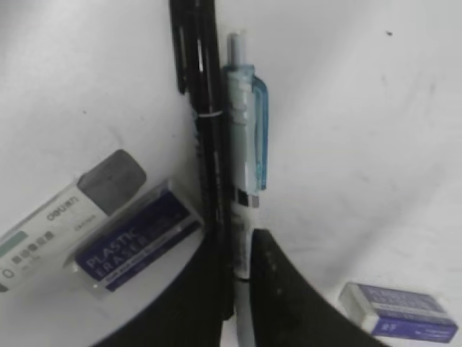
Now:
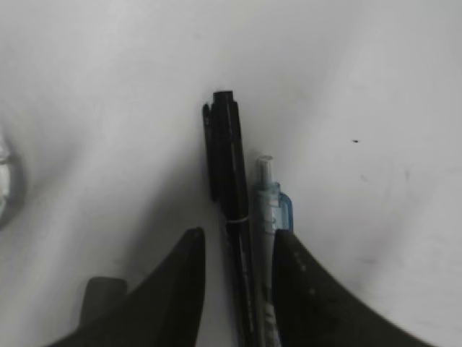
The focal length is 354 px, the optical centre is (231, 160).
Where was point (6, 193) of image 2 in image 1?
out of view
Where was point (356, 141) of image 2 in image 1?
[388, 33]
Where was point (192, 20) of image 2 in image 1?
out of view
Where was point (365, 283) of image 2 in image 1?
[353, 201]
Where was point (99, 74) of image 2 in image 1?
out of view
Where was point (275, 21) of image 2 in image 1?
out of view
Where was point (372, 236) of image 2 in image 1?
[375, 150]
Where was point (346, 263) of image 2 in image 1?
[339, 175]
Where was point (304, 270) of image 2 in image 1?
on the gripper
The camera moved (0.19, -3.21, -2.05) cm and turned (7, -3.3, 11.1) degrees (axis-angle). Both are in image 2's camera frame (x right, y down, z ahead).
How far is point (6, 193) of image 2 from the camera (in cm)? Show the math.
In image 1: out of view, so can't triangulate
Depth by eye ≈ 13.1 cm
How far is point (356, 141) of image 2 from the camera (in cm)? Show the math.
In image 1: (388, 33)
Lens distortion: small
Corrected for the turn = (388, 33) rotated by (-7, 3.3, -11.1) degrees = (383, 48)
Shift in y = 48 - 141 = -93 px
Pixels from centre = 48 - 160 = -112 px
Depth = (focal length × move down - pixels from centre × move ahead) / shift = (354 × (-3.21) - (-112) × (-2.05)) / (-93) = (-1136.34 - 229.6) / (-93) = -1365.94 / (-93) = 14.7 cm
